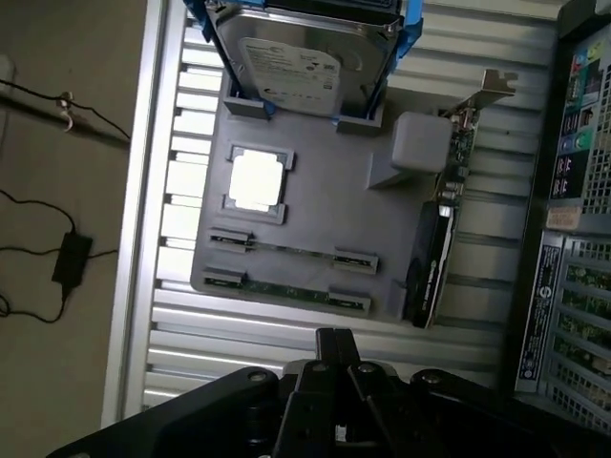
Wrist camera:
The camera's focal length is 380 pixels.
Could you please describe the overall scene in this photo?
The photo looks down on a grey board holding computer parts, set on a slatted metal surface. The tip of a black gripper is at the bottom, and part of a computer case with ports and vents is at the right edge. Black cables lie on the floor to the left.
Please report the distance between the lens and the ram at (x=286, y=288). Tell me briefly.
It's about 33.7 cm away.
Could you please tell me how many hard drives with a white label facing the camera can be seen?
There is one hard drive with a white label facing the camera.
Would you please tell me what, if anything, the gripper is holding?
The gripper does not appear to be holding anything.
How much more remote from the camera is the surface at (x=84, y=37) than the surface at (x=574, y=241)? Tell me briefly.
Around 88.6 cm, I think.
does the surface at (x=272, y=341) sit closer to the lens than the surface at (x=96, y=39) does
yes
